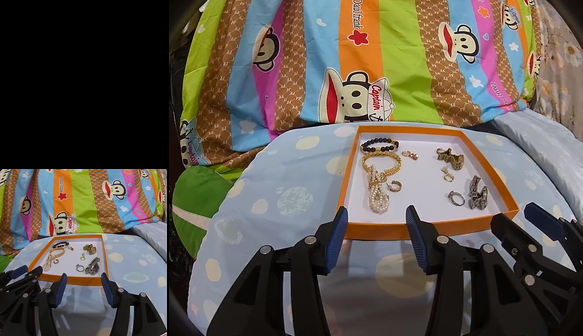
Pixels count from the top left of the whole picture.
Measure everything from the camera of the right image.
Q: Is the bright striped monkey-print blanket at column 376, row 65 less than 90 cm out from the lens? Yes or no?
A: yes
Q: The orange-rimmed tray at column 376, row 228 vs the gold watch at column 450, row 158: is the first one nearer the camera? Yes or no?
A: yes
Q: From where the camera sits, does pixel column 394, row 38 lie nearer than the silver watch at column 477, row 196? Yes or no?
A: no
Q: Pixel column 506, row 209 nearer to the lens than pixel column 405, row 72? Yes or no?
A: yes
Q: Checking: how far is the gold watch at column 450, row 158 from the orange-rimmed tray at column 376, row 228 in cm? A rough figure will do.
A: 18
Q: Give an estimate of the distance between the silver watch at column 477, row 196 and the bright striped monkey-print blanket at column 376, row 65. Give it in cm. A rough figure will do.
A: 43
Q: quick check: pixel column 299, row 238 or pixel column 348, row 143 closer to cam?
A: pixel column 299, row 238
